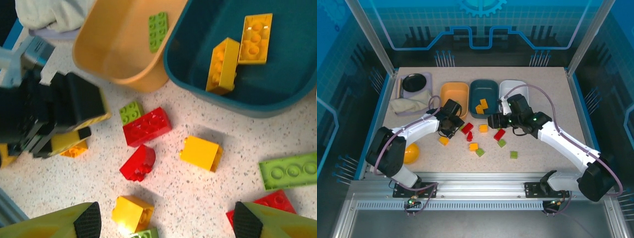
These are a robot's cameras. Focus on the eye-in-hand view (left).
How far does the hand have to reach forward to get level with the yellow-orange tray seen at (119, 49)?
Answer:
0.335 meters
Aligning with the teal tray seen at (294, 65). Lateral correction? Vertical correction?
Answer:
0.154 meters right and 0.033 meters up
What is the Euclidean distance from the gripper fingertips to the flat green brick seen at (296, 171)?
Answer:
0.189 meters
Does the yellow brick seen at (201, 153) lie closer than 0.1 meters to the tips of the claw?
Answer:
no
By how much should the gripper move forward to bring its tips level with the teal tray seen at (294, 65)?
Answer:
0.196 meters
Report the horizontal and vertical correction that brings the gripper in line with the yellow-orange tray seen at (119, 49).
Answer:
0.081 meters left and 0.039 meters up
